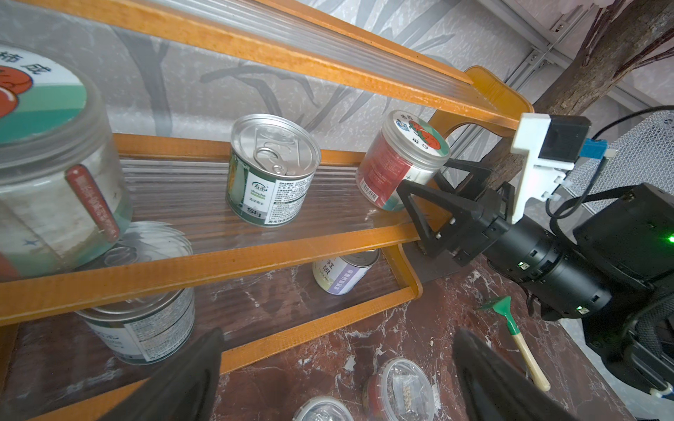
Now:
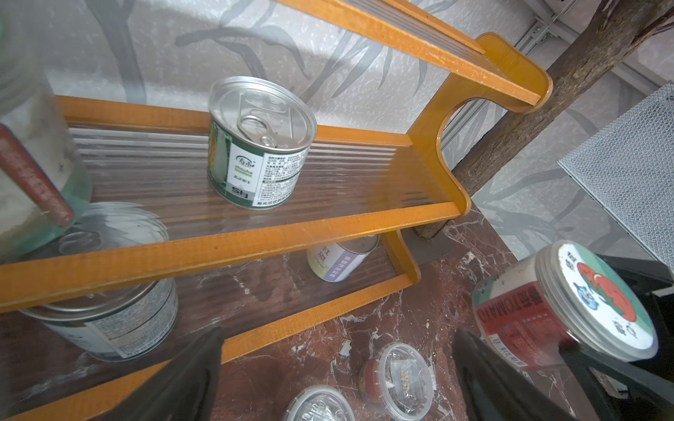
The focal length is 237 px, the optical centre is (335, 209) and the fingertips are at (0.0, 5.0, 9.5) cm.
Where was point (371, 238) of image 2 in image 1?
[372, 253]
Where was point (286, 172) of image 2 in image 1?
[294, 194]
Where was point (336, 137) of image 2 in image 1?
[341, 159]
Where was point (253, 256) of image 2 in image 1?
[264, 268]
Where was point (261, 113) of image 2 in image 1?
[273, 145]
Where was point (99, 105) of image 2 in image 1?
[137, 139]
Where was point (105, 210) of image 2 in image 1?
[141, 229]
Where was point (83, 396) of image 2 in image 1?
[106, 396]
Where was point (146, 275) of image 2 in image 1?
[176, 284]
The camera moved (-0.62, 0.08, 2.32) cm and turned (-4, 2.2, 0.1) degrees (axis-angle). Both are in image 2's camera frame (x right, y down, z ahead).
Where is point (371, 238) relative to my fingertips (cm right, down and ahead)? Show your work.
Match in image 1: (372, 253)
Lens distortion: small
With the camera's turn undone = (372, 253) rotated by (4, -2.2, -0.1) degrees = (362, 236)
Parallax in x = 362 - 371 = -9 px, too small to triangulate
Estimated depth ≈ 30.4 cm
Right of the camera ≈ 4.6 cm
Down from the camera ≈ 3.5 cm
Offset = (right, down, depth) - fingertips = (4.6, 3.5, 30.4) - (0.0, 5.0, 9.5) = (4.6, -1.5, 20.9) cm
Would closing now pinch that exact spot? no
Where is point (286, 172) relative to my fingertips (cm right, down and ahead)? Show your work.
Match in image 1: (294, 194)
Lens distortion: small
With the camera's turn undone = (294, 194) rotated by (4, -2.2, -0.1) degrees = (284, 177)
Parallax in y = 177 - 172 = 5 px, too small to triangulate
Estimated depth ≈ 17.5 cm
Right of the camera = (x - centre x) × depth / focal length = (286 - 335) × 17.5 / 237 = -3.6 cm
Down from the camera = (y - centre y) × depth / focal length = (172 - 209) × 17.5 / 237 = -2.7 cm
Offset = (right, down, depth) - fingertips = (-3.6, -2.7, 17.5) - (0.0, 5.0, 9.5) = (-3.6, -7.7, 8.0) cm
Would closing now pinch that exact spot? no
